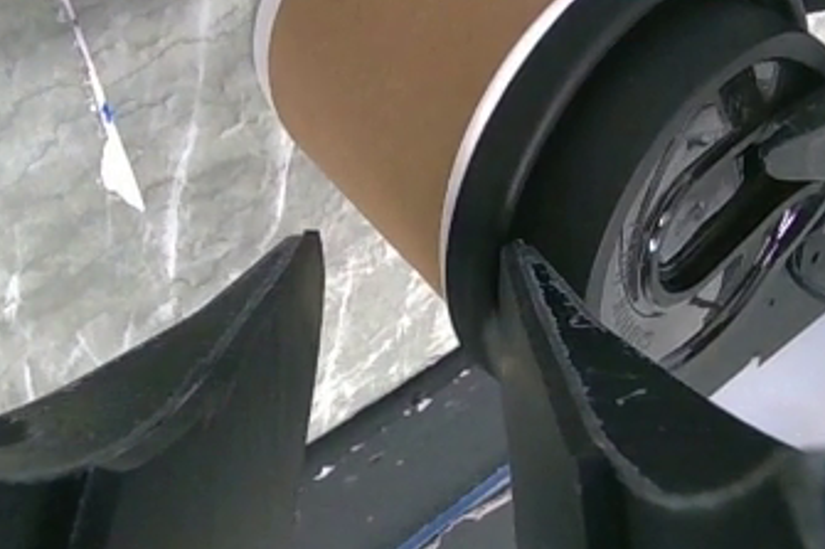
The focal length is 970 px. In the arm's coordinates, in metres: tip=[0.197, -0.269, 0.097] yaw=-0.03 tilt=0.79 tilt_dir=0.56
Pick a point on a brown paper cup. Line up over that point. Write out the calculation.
Brown paper cup: pixel (402, 16)
Where the gripper would land: (160, 81)
Gap right in the picture ≈ 0.024 m
Gap up in the picture ≈ 0.026 m
Picture right, in the arm's axes = (cos(yaw), sin(yaw)) = (cos(-0.03), sin(-0.03)) = (1.000, -0.030)
Picture up, in the arm's axes = (-sin(yaw), cos(yaw)) = (0.030, 1.000)
Move = gap right × picture right + gap up × picture up = 0.024 × (1.000, -0.030) + 0.026 × (0.030, 1.000) = (0.025, 0.025) m
New position = tip + move = (0.197, -0.269) + (0.025, 0.025) = (0.222, -0.244) m
Distance to move = √(0.025² + 0.025²) = 0.035 m
Lined up before the move (within 0.02 m)? 0.035 ≥ 0.02, so no
